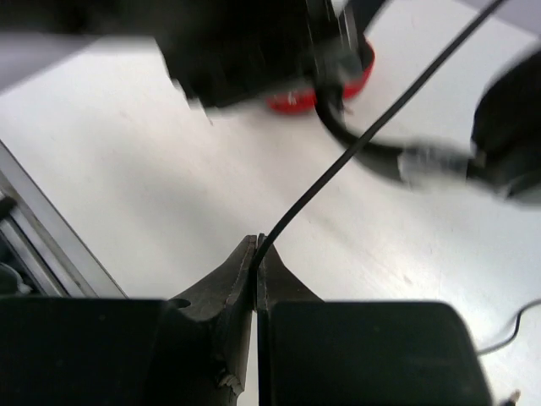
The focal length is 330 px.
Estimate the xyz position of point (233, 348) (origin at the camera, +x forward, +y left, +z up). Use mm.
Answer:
(62, 7, -26)

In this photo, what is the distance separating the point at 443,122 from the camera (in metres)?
0.443

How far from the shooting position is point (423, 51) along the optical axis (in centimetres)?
51.3

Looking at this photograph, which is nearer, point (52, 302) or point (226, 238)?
point (52, 302)

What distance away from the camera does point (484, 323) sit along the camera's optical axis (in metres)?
0.319

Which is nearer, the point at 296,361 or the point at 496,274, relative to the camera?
the point at 296,361

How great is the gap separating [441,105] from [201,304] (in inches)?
19.21

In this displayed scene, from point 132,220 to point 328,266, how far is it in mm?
221

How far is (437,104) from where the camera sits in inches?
18.04

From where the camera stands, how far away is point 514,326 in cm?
31.8

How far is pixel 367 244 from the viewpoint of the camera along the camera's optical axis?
1.175ft

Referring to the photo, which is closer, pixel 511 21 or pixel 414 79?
pixel 414 79

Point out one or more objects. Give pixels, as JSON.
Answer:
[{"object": "thin dark cable", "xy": [363, 139]}]

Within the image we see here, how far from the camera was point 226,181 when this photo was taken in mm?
395

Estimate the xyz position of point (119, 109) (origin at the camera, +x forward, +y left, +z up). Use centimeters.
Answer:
(44.9, 20.6, 13.4)

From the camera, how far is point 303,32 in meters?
0.105

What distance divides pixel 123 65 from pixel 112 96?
0.211ft

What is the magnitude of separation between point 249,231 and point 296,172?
9.4cm
